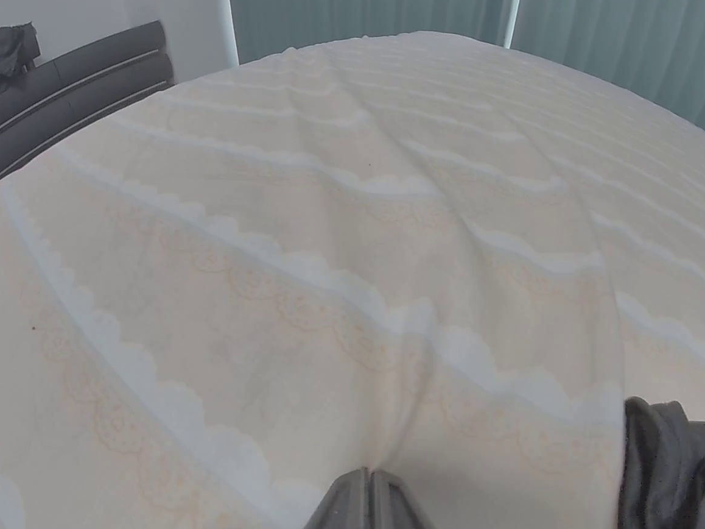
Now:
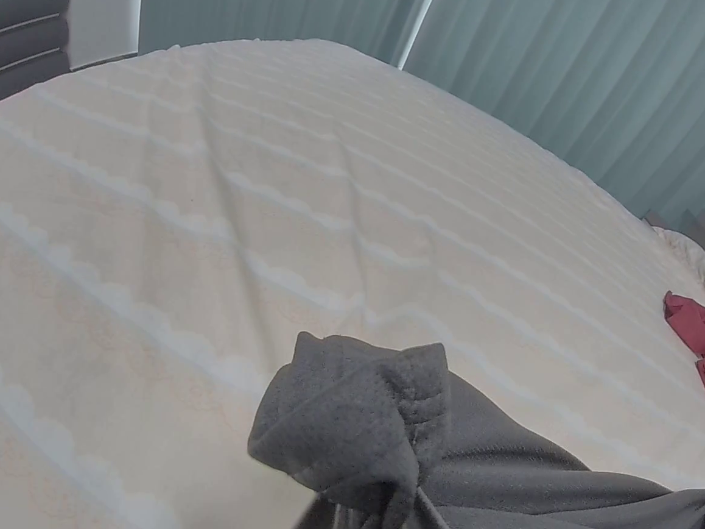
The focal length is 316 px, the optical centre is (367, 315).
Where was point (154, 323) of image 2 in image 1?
[365, 295]
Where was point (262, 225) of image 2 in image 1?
[458, 187]
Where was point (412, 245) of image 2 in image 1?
[617, 210]
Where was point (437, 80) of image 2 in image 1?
[551, 56]
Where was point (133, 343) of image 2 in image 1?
[341, 320]
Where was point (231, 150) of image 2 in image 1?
[391, 121]
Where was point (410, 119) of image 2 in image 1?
[548, 90]
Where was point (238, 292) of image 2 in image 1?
[464, 256]
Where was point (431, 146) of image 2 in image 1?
[583, 114]
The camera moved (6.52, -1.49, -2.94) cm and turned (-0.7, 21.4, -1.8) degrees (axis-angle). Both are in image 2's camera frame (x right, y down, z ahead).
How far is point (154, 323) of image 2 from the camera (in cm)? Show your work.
Match in image 1: (365, 295)
Lens distortion: too large to triangulate
Depth ≈ 14.8 cm
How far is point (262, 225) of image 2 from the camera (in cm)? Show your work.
Match in image 1: (458, 187)
Lens distortion: too large to triangulate
Depth ≈ 22.2 cm
